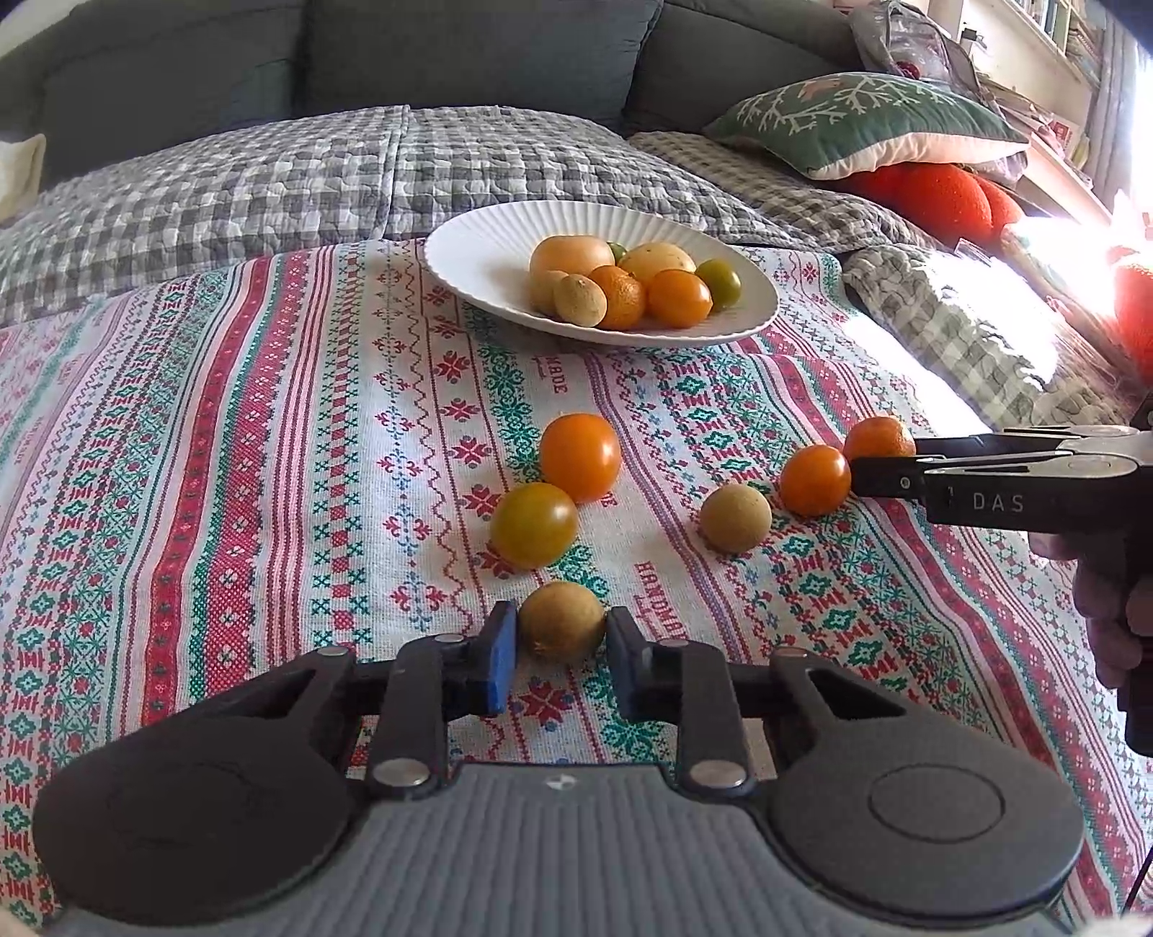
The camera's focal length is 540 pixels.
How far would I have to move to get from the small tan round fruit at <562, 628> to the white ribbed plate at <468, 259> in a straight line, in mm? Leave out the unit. 240
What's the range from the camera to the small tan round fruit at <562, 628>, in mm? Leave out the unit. 144
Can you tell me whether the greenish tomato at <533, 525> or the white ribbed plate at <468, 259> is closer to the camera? greenish tomato
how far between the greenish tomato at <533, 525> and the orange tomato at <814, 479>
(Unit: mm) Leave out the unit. 122
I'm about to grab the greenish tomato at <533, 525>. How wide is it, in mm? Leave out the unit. 31
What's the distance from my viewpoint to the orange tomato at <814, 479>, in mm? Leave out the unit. 209
